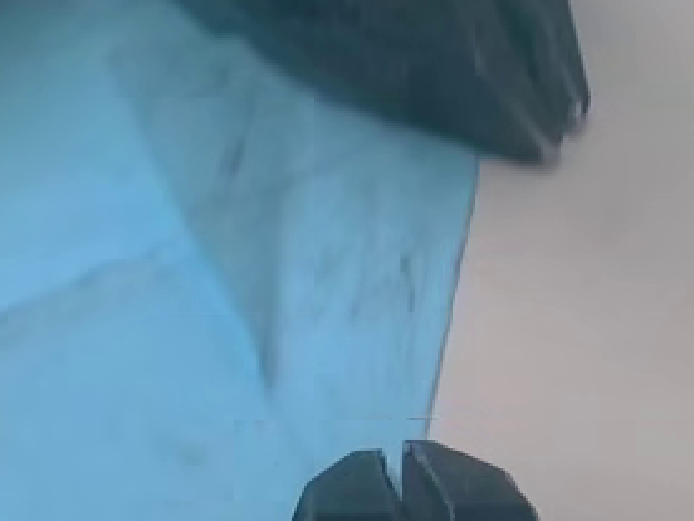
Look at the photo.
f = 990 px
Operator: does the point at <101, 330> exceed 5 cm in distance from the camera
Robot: yes
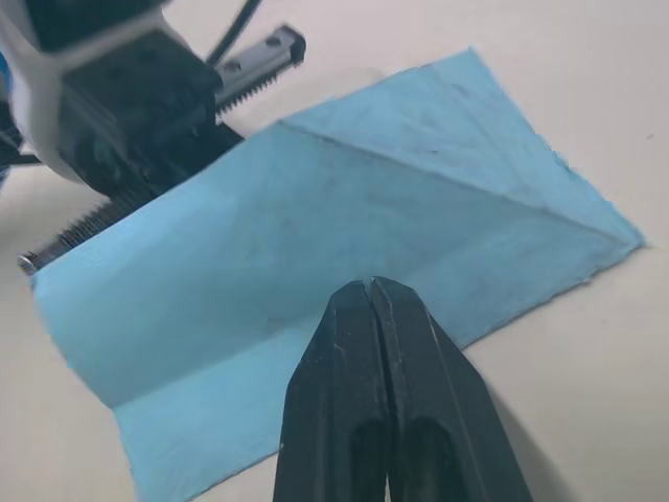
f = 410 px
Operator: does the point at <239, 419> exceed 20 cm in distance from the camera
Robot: no
